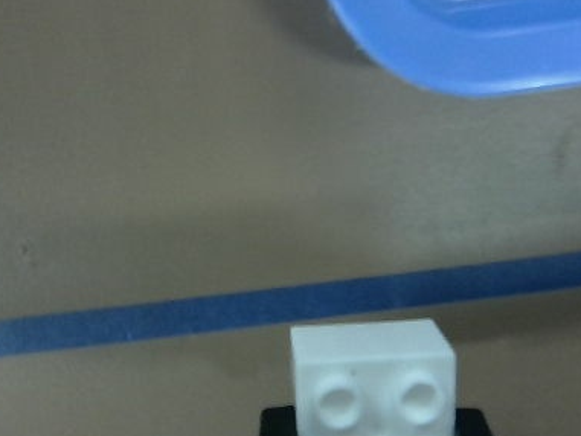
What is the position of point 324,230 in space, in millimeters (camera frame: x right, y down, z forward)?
(10, 4, 200)

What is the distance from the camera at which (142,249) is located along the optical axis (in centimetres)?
19.9

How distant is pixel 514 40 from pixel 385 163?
0.164 ft

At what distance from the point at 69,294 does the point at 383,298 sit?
0.09 m

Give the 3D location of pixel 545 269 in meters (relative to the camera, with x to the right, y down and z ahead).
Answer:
(0.075, 0.015, 0.205)

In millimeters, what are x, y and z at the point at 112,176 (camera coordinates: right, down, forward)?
(-49, -12, 195)

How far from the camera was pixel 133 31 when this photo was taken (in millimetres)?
189

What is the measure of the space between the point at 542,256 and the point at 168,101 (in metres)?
0.12

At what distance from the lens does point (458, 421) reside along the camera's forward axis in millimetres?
149

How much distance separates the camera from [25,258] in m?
0.20

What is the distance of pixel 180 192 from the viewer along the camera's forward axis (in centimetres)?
19.6

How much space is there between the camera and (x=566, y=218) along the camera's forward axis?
203mm

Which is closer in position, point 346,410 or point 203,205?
point 346,410

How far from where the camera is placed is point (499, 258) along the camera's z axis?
0.669ft

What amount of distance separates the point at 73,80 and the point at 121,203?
0.116 ft

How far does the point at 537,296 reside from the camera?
206mm

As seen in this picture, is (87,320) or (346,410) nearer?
(346,410)

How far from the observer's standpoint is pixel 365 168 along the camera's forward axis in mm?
198

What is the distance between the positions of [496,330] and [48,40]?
0.15 metres

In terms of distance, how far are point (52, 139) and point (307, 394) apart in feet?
0.33

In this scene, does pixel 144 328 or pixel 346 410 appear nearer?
pixel 346 410
